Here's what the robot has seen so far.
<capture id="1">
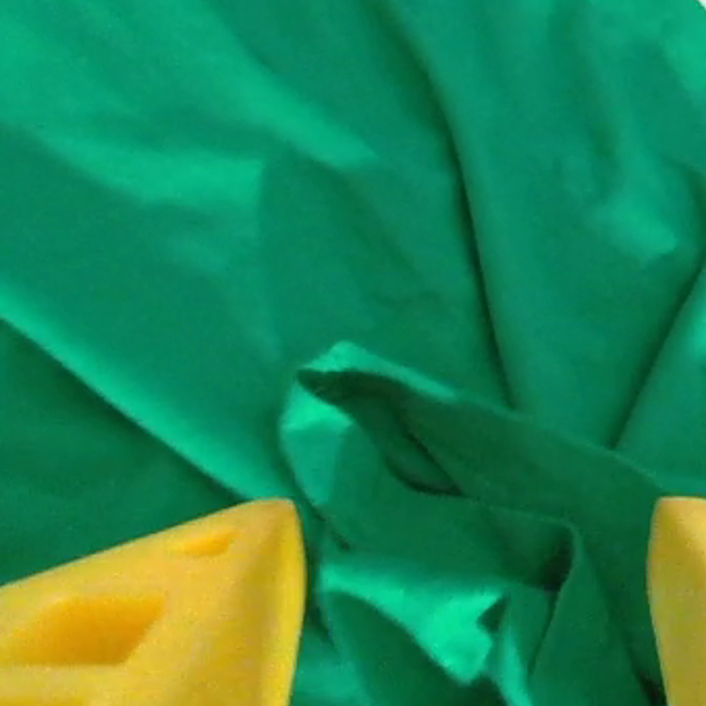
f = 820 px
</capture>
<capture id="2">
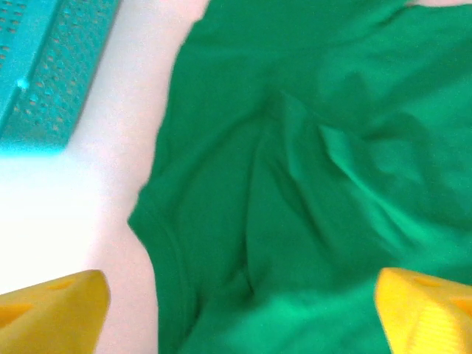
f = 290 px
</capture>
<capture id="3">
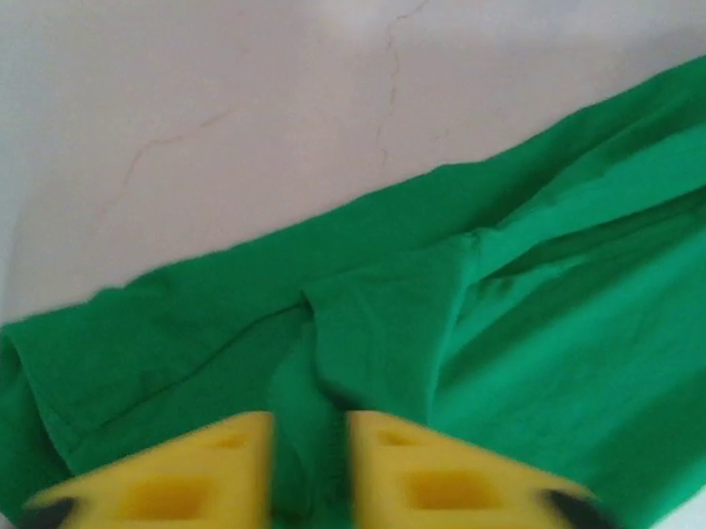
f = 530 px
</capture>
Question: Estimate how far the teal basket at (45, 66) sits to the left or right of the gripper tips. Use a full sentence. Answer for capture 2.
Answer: To be in line with the teal basket at (45, 66), the fingertips should slide 12.6 cm left.

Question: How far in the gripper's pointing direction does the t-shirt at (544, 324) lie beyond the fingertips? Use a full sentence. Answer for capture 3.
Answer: The remaining forward travel before the fingers are even with the t-shirt at (544, 324) is 17.2 cm.

